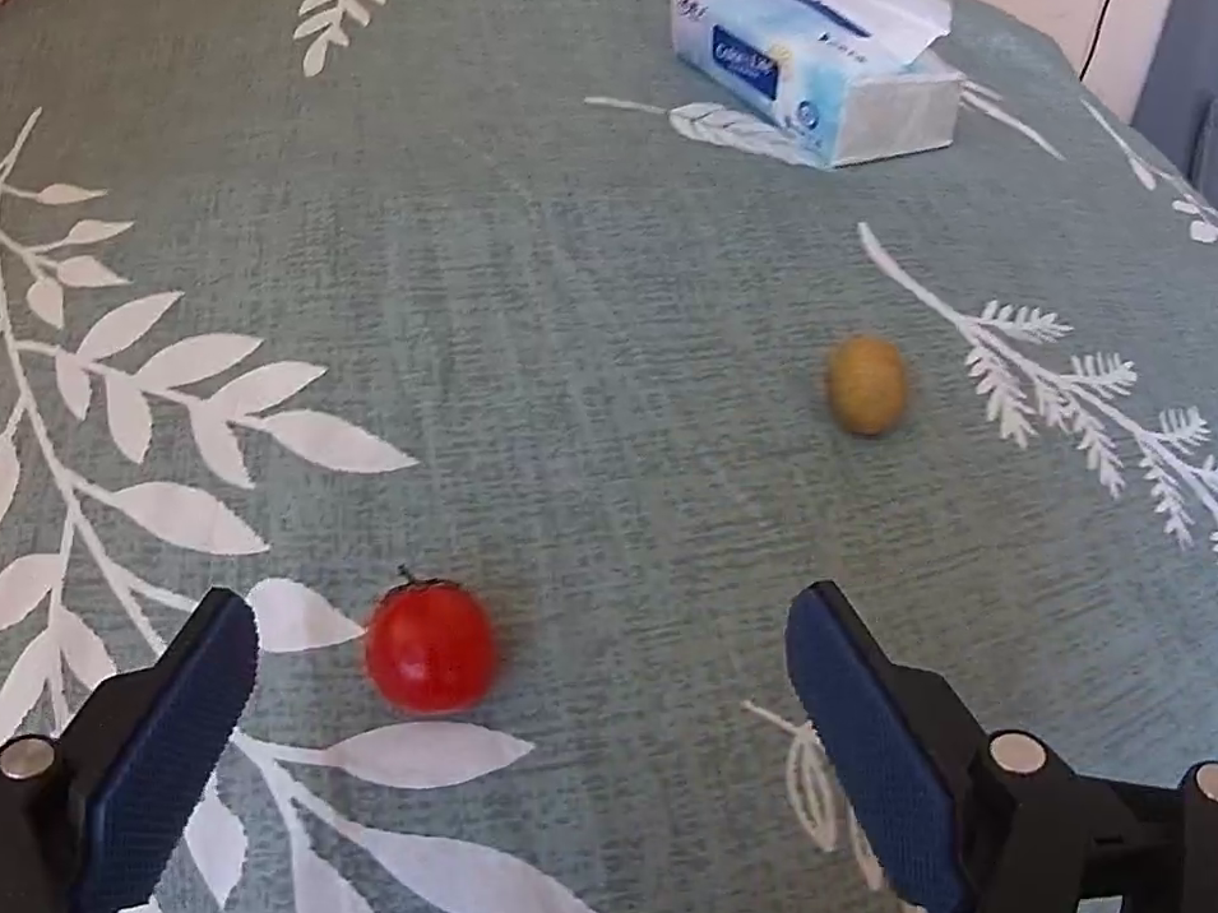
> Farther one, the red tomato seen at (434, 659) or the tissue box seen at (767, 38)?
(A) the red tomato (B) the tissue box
B
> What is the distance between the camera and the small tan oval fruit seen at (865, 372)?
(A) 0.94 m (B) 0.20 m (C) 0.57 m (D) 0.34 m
B
